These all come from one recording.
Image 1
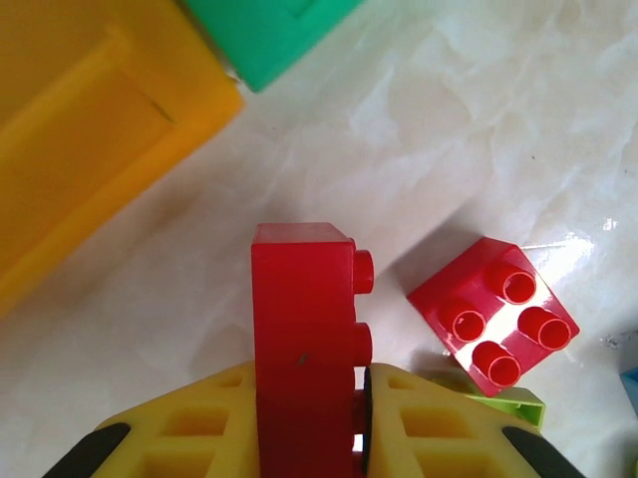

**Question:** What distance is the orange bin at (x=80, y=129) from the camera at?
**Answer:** 7.8cm

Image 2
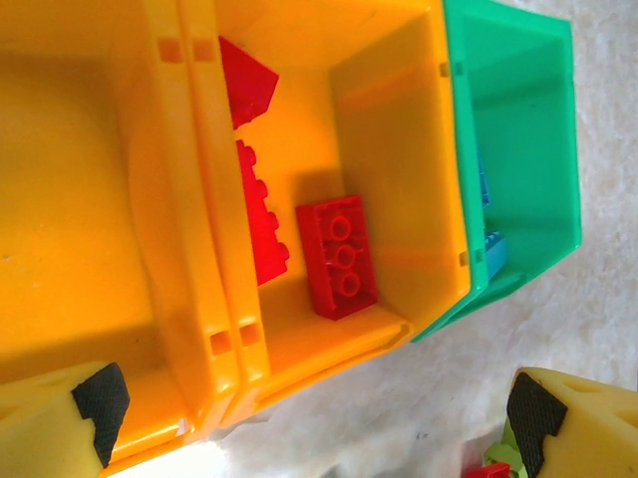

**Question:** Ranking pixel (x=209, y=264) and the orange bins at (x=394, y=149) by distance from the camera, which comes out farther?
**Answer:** The orange bins at (x=394, y=149)

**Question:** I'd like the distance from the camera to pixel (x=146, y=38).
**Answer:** 11.0cm

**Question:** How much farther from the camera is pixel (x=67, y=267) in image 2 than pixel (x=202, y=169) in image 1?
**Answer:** 4.5cm

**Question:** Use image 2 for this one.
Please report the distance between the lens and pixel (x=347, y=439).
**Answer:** 25.6cm

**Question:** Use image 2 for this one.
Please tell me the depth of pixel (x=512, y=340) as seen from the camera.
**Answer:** 35.9cm

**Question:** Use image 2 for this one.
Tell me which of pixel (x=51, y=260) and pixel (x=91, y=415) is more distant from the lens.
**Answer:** Pixel (x=51, y=260)

